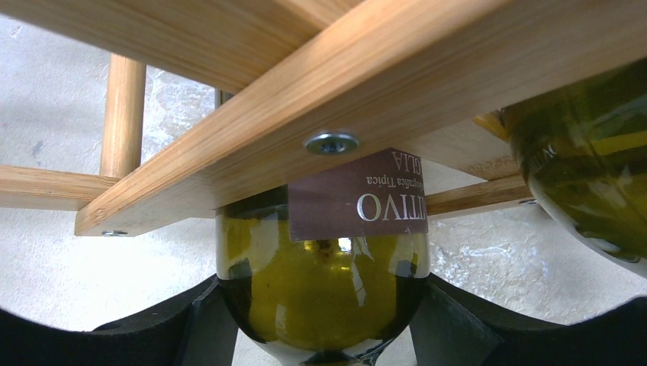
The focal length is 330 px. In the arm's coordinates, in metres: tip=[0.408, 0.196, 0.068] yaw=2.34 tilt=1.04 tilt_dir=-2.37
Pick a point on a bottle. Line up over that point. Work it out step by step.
Bottle: pixel (322, 282)
Where the gripper would land: (324, 268)
Error right in the image ≈ 0.000 m
Error up in the image ≈ -0.007 m
Image right, in the arm's axes = (cos(yaw), sin(yaw)) = (cos(2.34), sin(2.34)) = (-0.696, 0.718)
Image up, in the arm's axes = (-sin(yaw), cos(yaw)) = (-0.718, -0.696)
Move = error right × image right + error up × image up = 0.000 × (-0.696, 0.718) + (-0.007) × (-0.718, -0.696) = (0.005, 0.005) m
New position = tip + move = (0.408, 0.196) + (0.005, 0.005) = (0.413, 0.201) m
Length of the move = √(0.005² + 0.005²) = 0.007 m
Lined up before moving (within 0.02 m)? 0.007 < 0.02, so yes
